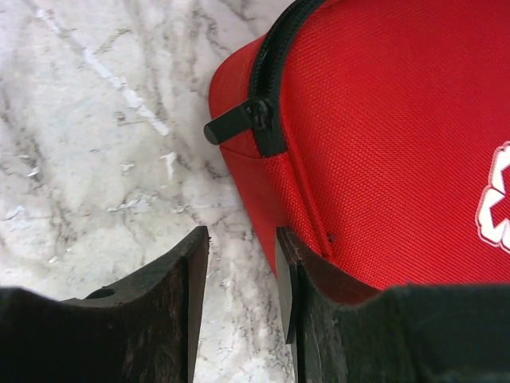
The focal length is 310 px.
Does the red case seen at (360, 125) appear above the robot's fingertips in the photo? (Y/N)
Y
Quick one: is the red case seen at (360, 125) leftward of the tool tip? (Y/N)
N
